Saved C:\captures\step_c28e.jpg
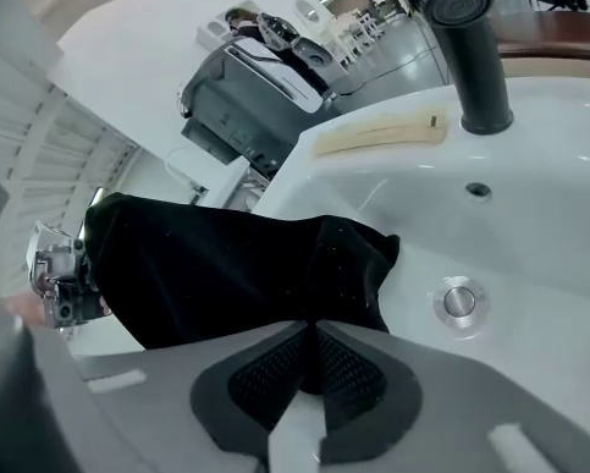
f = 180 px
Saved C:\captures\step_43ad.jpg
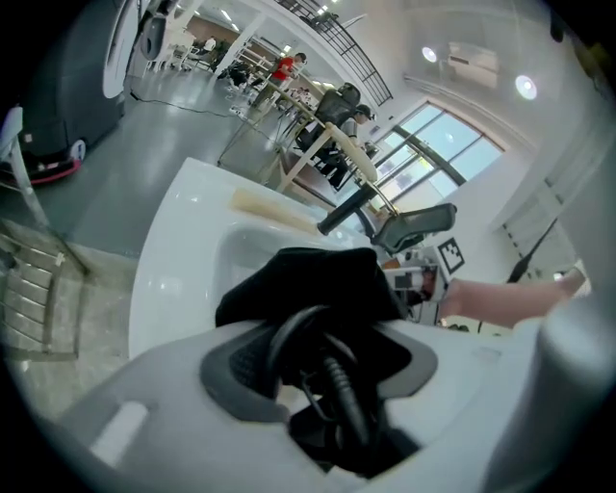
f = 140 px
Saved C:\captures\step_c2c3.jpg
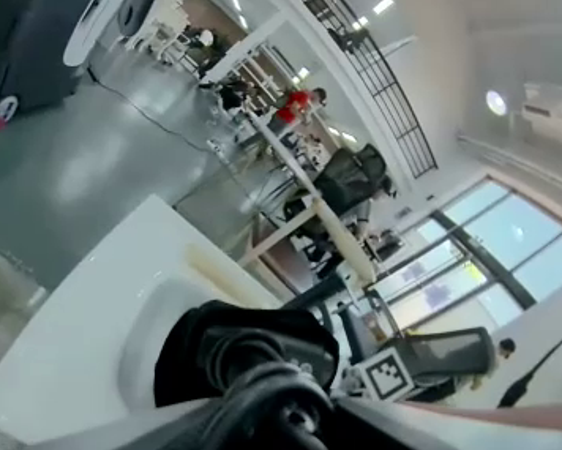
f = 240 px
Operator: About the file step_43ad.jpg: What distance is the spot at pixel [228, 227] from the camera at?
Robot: 213 mm
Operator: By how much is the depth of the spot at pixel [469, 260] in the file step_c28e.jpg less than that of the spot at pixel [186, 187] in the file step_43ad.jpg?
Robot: 25 mm
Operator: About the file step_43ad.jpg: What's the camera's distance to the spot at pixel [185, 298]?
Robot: 124 mm
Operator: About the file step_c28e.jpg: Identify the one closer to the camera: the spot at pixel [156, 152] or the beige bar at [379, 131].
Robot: the beige bar at [379, 131]
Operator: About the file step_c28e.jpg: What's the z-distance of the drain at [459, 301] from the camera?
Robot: 160 mm
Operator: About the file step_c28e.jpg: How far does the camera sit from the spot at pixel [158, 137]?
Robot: 1340 mm
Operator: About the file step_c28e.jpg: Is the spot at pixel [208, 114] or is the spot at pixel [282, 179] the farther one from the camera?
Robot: the spot at pixel [208, 114]
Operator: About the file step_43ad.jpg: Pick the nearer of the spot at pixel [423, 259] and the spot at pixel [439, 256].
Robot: the spot at pixel [439, 256]
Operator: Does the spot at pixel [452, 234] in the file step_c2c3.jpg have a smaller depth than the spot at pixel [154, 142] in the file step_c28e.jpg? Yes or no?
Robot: no
